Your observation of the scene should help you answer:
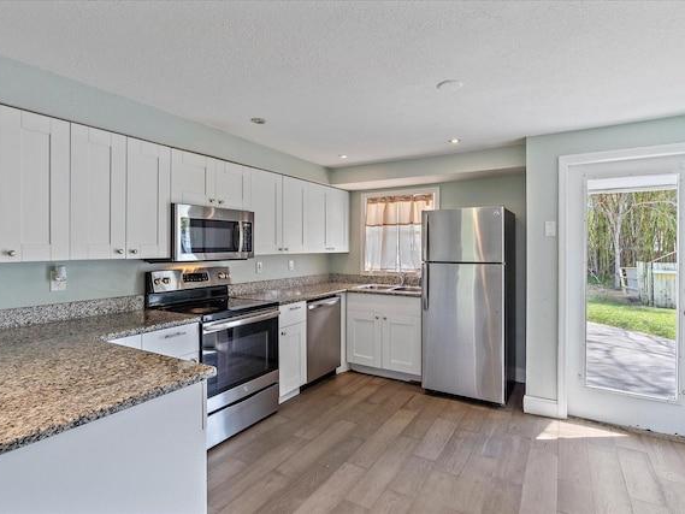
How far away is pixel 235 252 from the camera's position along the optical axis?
3.19m

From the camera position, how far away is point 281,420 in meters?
3.07

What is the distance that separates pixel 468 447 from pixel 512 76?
7.63ft

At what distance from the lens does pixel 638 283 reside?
2.95m

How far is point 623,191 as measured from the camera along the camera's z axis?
2991 millimetres

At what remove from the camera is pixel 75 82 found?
2.33 metres

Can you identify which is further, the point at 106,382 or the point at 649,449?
the point at 649,449

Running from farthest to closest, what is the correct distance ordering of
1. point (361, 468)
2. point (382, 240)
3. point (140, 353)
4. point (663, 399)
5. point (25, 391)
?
point (382, 240) → point (663, 399) → point (361, 468) → point (140, 353) → point (25, 391)

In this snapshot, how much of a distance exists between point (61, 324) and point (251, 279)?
170 cm

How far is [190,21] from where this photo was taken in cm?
170

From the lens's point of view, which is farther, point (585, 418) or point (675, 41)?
point (585, 418)

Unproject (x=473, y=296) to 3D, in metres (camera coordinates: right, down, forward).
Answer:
(1.12, 0.34, 3.37)

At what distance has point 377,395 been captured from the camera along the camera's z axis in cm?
359

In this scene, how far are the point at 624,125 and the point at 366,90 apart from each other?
200 cm

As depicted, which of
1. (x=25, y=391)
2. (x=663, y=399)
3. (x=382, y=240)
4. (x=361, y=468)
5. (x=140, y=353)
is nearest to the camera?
(x=25, y=391)

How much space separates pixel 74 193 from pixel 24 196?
0.24m

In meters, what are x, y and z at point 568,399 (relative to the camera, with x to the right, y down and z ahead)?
(1.82, 1.14, 3.16)

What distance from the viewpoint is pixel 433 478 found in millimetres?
2307

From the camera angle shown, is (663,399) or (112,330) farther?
(663,399)

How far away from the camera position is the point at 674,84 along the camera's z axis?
2.24 m

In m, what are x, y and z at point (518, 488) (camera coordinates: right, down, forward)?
(0.98, 1.29, 2.21)

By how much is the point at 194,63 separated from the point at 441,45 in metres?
1.25

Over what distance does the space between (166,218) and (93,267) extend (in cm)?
54
